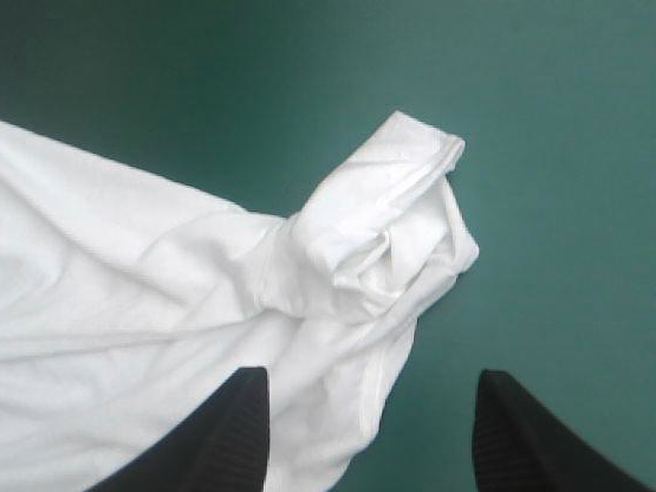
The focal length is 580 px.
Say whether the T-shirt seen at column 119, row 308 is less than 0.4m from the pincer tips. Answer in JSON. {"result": true}
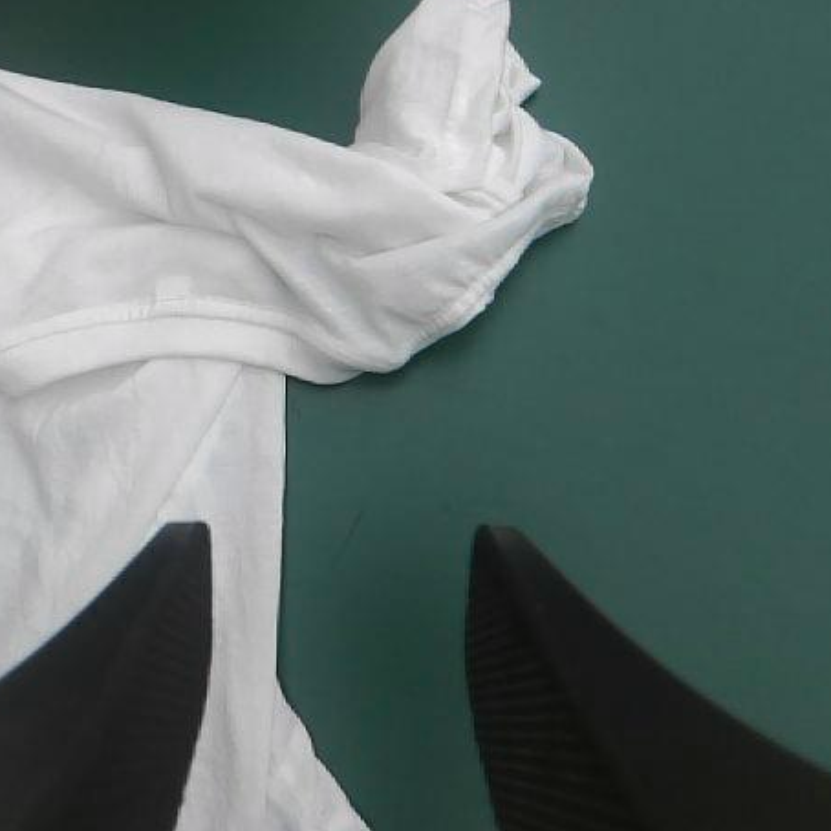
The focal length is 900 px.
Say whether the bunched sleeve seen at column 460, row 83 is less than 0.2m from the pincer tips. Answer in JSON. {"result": false}
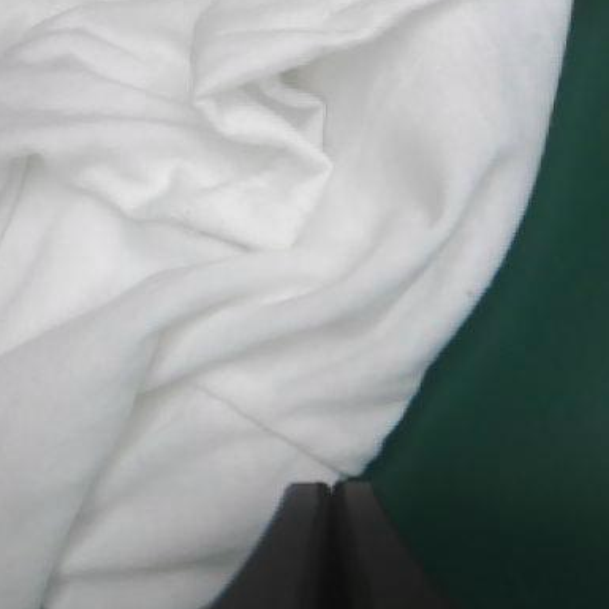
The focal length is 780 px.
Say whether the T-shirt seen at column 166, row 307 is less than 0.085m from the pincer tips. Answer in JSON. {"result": true}
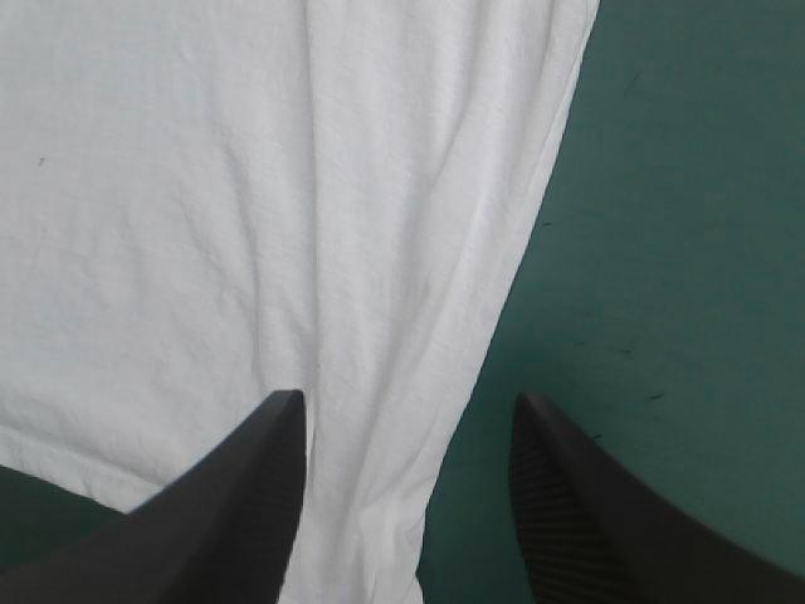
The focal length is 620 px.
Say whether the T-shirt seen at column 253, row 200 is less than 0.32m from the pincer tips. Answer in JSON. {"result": true}
